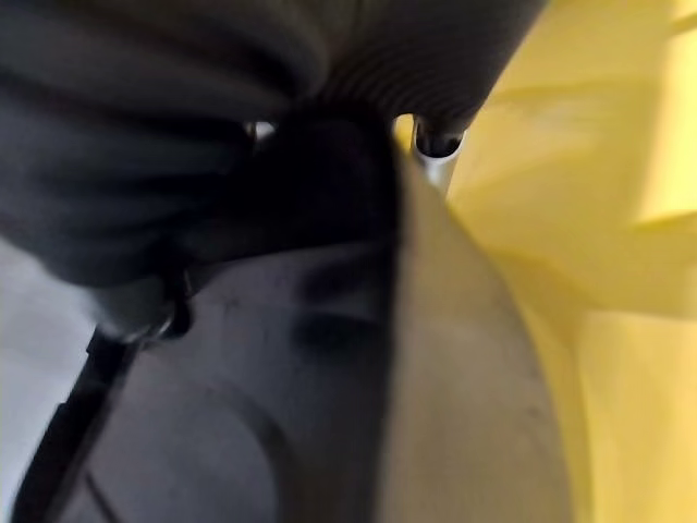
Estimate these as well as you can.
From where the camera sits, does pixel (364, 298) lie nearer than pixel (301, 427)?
No
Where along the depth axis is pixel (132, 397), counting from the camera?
12.4 centimeters
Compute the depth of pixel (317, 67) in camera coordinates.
6.6 centimeters
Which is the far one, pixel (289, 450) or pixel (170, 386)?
Pixel (170, 386)
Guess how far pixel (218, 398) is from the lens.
9.8 centimeters
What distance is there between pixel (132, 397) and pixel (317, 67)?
12.3 centimeters
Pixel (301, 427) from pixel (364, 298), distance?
4.4 centimeters
